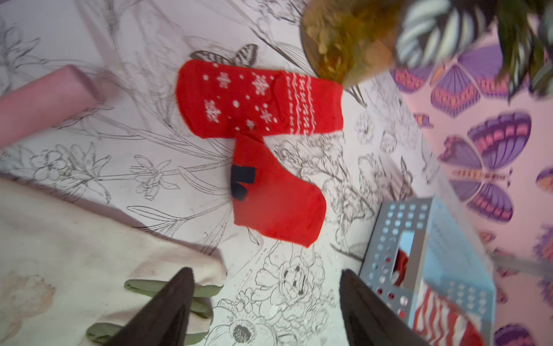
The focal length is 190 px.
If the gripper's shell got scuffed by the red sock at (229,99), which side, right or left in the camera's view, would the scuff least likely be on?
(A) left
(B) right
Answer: (B) right
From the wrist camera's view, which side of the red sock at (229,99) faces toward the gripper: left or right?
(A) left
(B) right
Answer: (B) right
